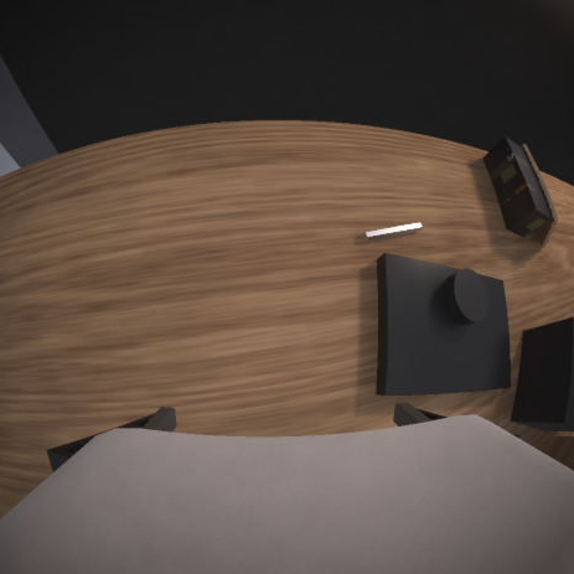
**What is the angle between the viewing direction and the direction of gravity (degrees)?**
20

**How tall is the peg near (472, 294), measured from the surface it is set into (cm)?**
1.5

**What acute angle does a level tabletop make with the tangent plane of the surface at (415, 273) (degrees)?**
0

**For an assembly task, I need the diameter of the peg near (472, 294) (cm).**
4.2

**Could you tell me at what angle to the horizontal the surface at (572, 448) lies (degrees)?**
90

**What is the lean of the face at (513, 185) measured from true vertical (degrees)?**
0

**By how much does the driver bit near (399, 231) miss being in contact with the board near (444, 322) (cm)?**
1.5

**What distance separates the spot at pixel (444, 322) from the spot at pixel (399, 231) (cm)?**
8.0

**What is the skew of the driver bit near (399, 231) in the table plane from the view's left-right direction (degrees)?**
18

